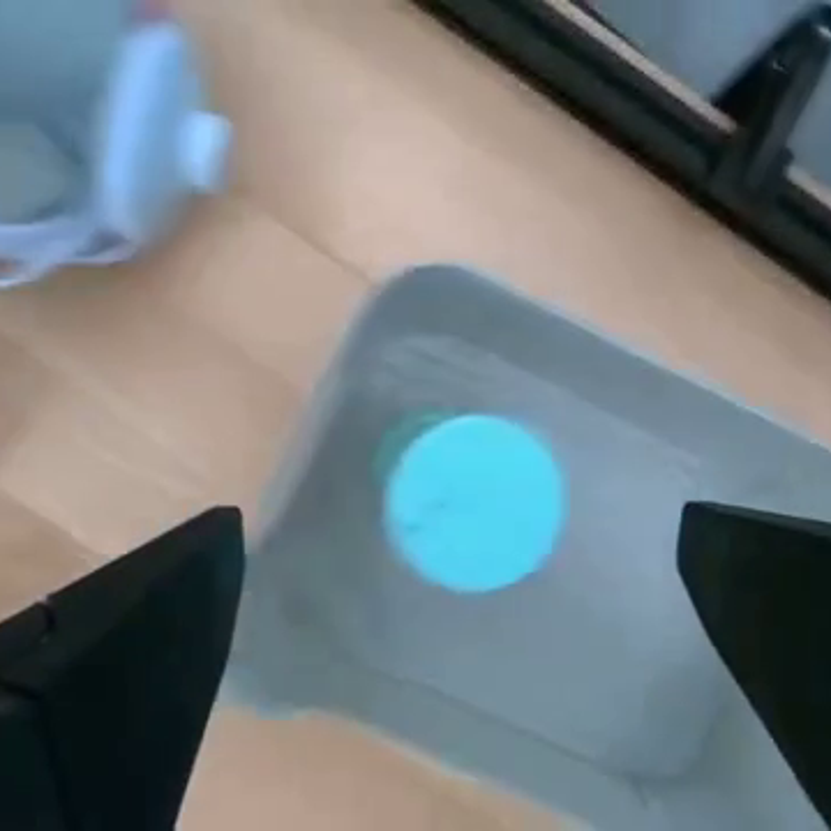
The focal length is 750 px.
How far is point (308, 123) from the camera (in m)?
0.282
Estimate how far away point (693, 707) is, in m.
0.289
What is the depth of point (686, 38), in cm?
29.1
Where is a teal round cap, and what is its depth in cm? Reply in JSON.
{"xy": [474, 502], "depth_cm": 18.4}
